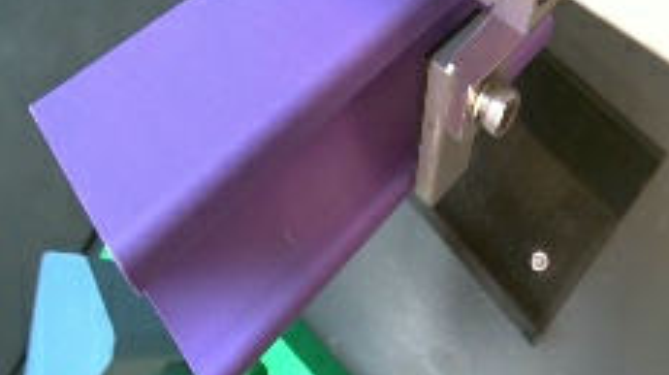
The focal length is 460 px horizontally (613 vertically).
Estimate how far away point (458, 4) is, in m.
0.13
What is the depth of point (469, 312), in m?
0.30
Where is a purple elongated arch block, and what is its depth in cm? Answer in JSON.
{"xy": [237, 152], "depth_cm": 8.9}
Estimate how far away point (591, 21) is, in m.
0.30
